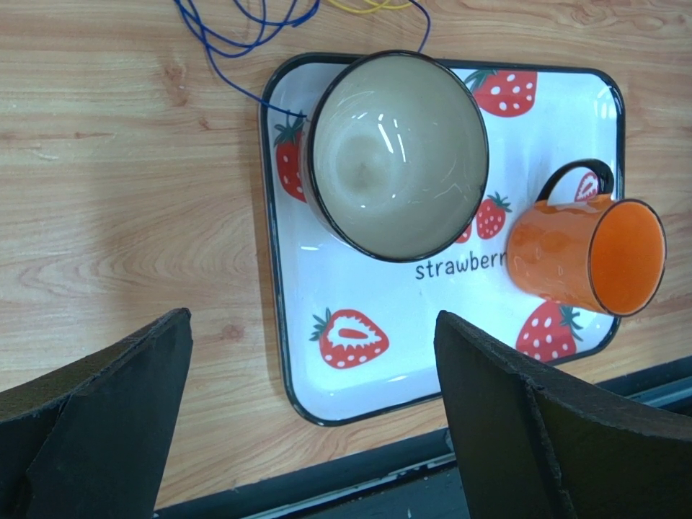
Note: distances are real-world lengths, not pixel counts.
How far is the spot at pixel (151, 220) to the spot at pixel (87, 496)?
23.9 centimetres
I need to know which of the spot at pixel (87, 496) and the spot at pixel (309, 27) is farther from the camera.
the spot at pixel (309, 27)
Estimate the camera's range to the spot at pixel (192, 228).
30.5 centimetres
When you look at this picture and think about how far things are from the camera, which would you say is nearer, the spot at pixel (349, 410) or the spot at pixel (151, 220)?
the spot at pixel (151, 220)
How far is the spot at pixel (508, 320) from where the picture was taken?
43.3 centimetres
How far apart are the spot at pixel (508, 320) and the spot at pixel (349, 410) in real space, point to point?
17.4 centimetres
